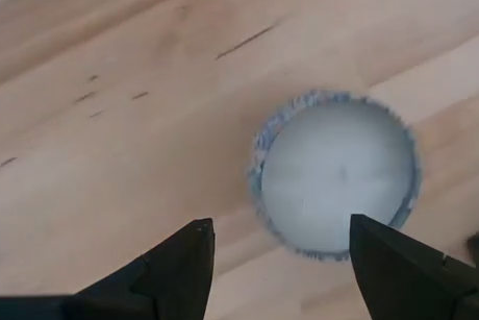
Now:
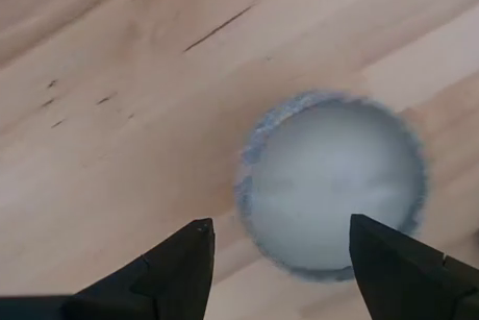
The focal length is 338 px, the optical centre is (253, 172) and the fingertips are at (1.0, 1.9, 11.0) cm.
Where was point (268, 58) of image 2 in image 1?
[286, 73]
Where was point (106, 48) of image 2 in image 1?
[145, 51]
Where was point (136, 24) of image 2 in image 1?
[174, 31]
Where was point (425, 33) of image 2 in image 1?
[432, 57]
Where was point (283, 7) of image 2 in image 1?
[305, 27]
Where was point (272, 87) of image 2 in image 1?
[288, 95]
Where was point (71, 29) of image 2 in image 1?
[116, 31]
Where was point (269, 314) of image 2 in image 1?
[270, 305]
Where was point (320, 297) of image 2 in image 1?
[322, 290]
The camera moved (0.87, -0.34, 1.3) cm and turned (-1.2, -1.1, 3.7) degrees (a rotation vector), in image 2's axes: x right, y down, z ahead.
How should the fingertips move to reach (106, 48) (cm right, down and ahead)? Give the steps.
Same point in image 1: (145, 51)
Lens distortion: small
Corrected for the turn = (145, 51) rotated by (1.2, 1.1, -3.7) degrees = (144, 51)
Shift in x = 144 - 106 = 38 px
Pixels from centre = 144 - 253 = -109 px
Depth = (focal length × move right - pixels from centre × move ahead) / shift = (338 × 0.87 - (-109) × 1.3) / 38 = (294.06 - (-141.7)) / 38 = 435.76 / 38 = 11.5 cm
Right of the camera = (x - centre x) × depth / focal length = (106 - 253) × 11.5 / 338 = -5.0 cm
Down from the camera = (y - centre y) × depth / focal length = (48 - 172) × 11.5 / 338 = -4.2 cm
From the fingertips = (right, down, depth) - fingertips = (-5.0, -4.2, 11.5) - (1.0, 1.9, 11.0) = (-6.0, -6.1, 0.5) cm
Between the fingers? no
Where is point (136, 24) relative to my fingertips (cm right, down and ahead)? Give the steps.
Same point in image 1: (174, 31)
Lens distortion: small
Corrected for the turn = (174, 31) rotated by (1.2, 1.1, -3.7) degrees = (171, 29)
Shift in x = 171 - 136 = 35 px
Pixels from centre = 171 - 253 = -82 px
Depth = (focal length × move right - pixels from centre × move ahead) / shift = (338 × 0.87 - (-82) × 1.3) / 35 = (294.06 - (-106.6)) / 35 = 400.66 / 35 = 11.4 cm
Right of the camera = (x - centre x) × depth / focal length = (136 - 253) × 11.4 / 338 = -3.9 cm
Down from the camera = (y - centre y) × depth / focal length = (24 - 172) × 11.4 / 338 = -5.0 cm
From the fingertips = (right, down, depth) - fingertips = (-3.9, -5.0, 11.4) - (1.0, 1.9, 11.0) = (-4.9, -6.9, 0.4) cm
Between the fingers? no
